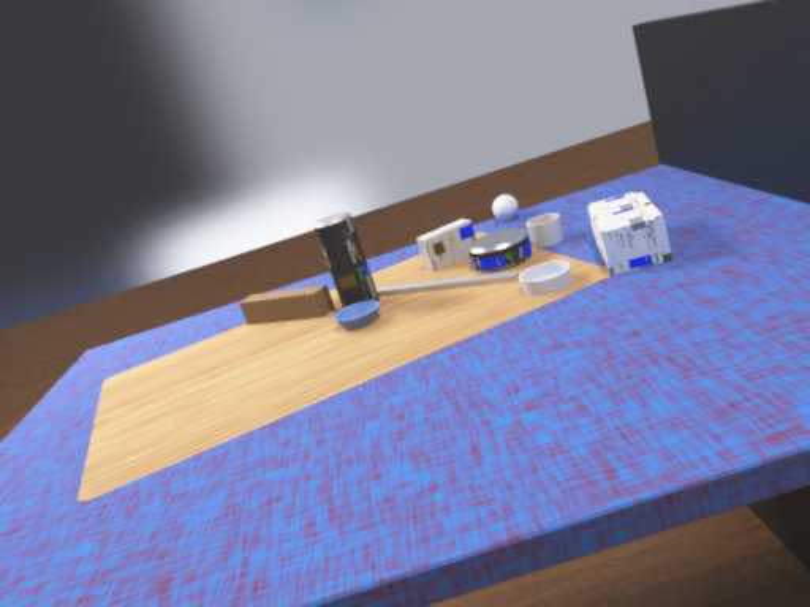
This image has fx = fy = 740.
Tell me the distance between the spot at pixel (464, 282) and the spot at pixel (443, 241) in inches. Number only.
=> 5
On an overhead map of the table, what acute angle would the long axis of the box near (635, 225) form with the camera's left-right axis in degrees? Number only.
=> 83
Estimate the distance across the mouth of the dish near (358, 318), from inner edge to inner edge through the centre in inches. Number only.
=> 2
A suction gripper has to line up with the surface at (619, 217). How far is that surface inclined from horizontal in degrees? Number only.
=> 0
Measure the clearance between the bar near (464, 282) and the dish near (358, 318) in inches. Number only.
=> 2
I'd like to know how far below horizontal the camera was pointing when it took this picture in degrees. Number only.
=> 18
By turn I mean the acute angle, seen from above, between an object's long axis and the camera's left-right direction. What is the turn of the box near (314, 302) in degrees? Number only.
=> 29
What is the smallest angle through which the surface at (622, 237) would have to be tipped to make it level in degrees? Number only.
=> 90
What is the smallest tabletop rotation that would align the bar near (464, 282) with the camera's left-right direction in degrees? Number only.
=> 30
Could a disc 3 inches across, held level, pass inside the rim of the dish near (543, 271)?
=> No.
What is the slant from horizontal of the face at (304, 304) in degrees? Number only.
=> 89
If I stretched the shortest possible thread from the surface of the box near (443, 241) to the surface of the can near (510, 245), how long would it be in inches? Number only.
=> 2
